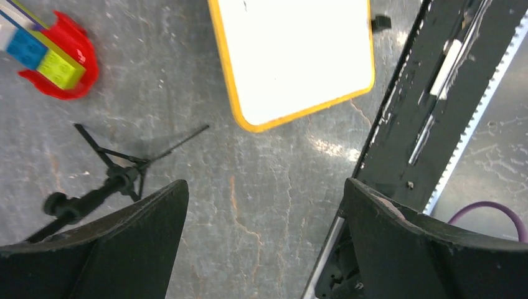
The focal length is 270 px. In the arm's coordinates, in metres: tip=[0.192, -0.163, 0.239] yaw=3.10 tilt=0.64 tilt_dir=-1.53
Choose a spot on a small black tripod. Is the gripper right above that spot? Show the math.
Small black tripod: at (119, 177)
Going straight down, the gripper lands at: (276, 122)
Offset right in the picture: about -0.186 m
Offset up in the picture: about -0.055 m
Picture right, in the arm's axes = (cos(yaw), sin(yaw)) = (cos(3.10), sin(3.10)) = (-0.999, 0.042)
Picture up, in the arm's axes = (-sin(yaw), cos(yaw)) = (-0.042, -0.999)
Move = offset right * picture right + offset up * picture up = -0.186 * (-0.999, 0.042) + (-0.055) * (-0.042, -0.999) = (0.188, 0.047) m
Goal = tip + move = (0.192, -0.163) + (0.188, 0.047) = (0.380, -0.116) m
Distance to move = sqrt(0.188^2 + 0.047^2) = 0.194 m
Lined up (within 0.02 m)? 0.194 >= 0.02, so no
